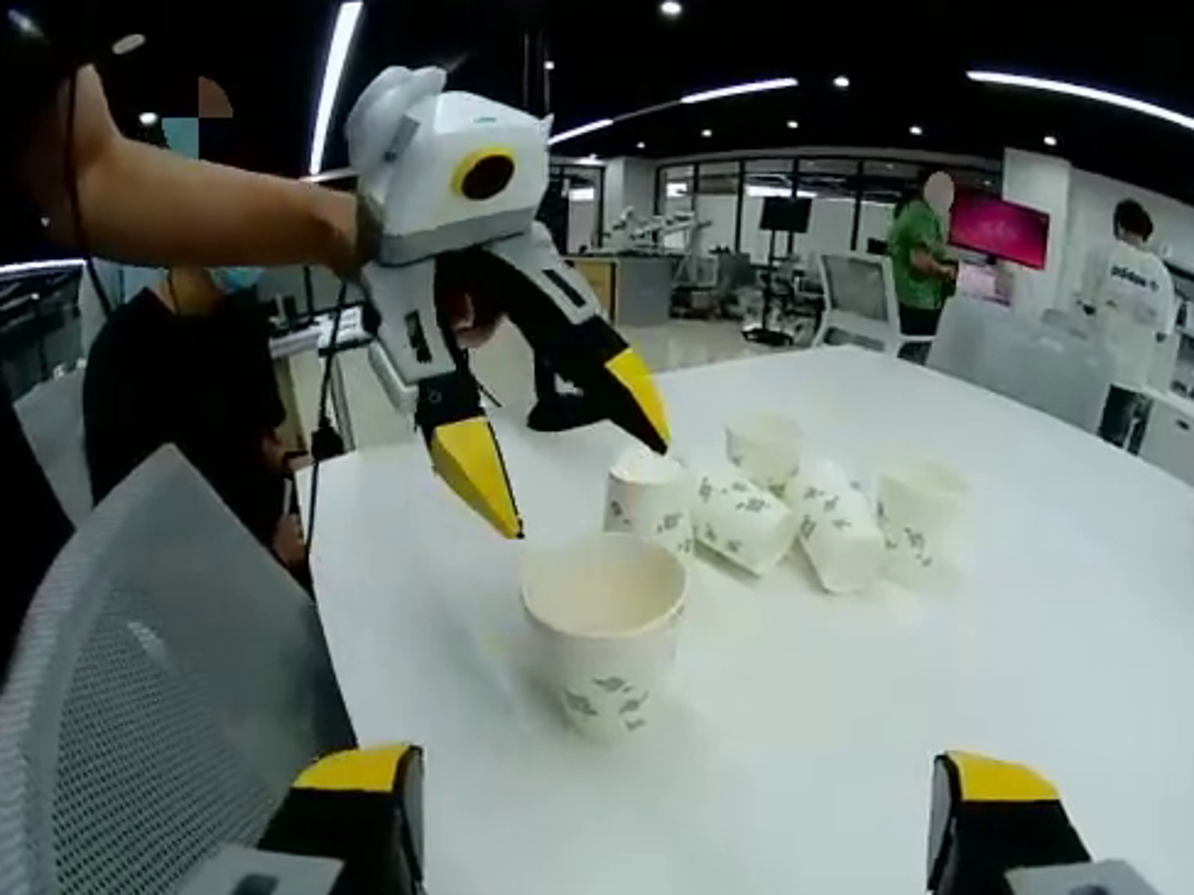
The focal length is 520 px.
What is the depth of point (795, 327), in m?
4.911
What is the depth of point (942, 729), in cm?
25.6
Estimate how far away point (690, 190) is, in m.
5.263
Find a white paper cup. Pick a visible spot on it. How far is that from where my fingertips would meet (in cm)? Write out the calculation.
Where the fingertips would meet: pixel (715, 716), depth ≈ 12.8 cm
White paper cup: pixel (604, 594), depth ≈ 24.6 cm
Ahead = object depth − fingertip depth = 24.6 − 12.8 = 11.8 cm
Right of the fingertips ≈ -4.4 cm
Down from the fingertips ≈ -1.2 cm
Distance = √(ahead² + right² + down²) = √(11.8² + (-4.4)² + (-1.2)²) = 12.7 cm
